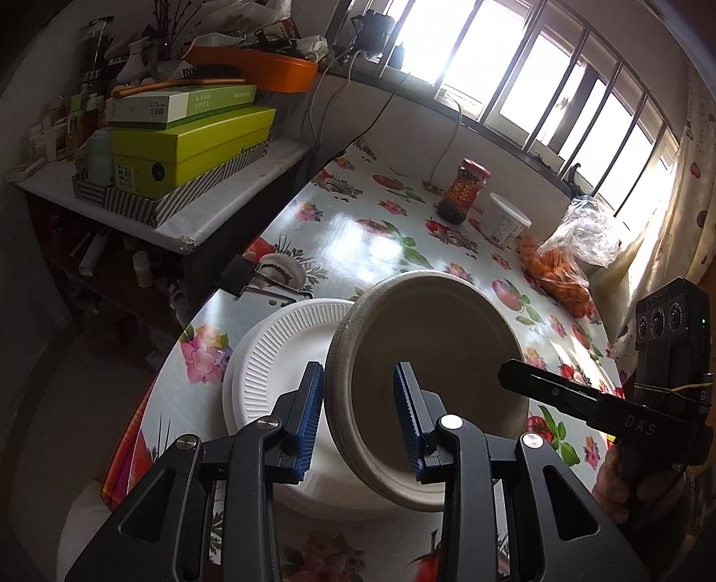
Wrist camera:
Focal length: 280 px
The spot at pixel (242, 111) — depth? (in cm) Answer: approx. 34.9 centimeters
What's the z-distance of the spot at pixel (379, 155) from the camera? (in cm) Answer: approx. 63.8 centimeters
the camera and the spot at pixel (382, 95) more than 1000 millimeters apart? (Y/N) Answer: N
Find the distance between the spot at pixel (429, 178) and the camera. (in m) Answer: approx. 0.659 meters
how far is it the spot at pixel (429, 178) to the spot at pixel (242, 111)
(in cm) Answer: approx. 49.3 centimeters
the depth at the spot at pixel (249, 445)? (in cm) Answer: approx. 6.8 centimeters
